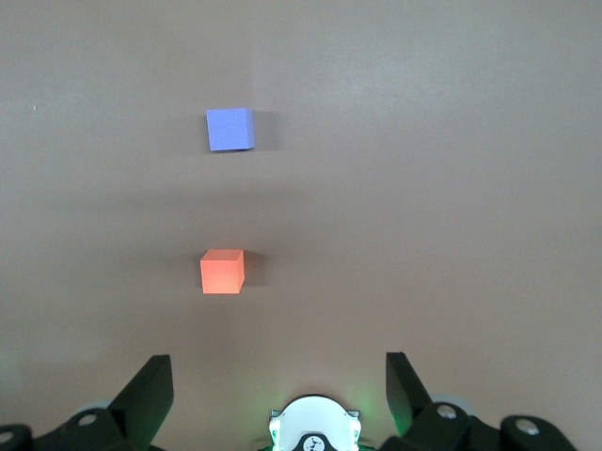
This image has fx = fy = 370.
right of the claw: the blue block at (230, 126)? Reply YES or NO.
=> NO.
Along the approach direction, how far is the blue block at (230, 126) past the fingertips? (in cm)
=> Close to 40.5 cm.
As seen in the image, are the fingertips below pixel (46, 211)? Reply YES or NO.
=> YES.
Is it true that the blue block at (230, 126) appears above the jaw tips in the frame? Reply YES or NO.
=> YES.
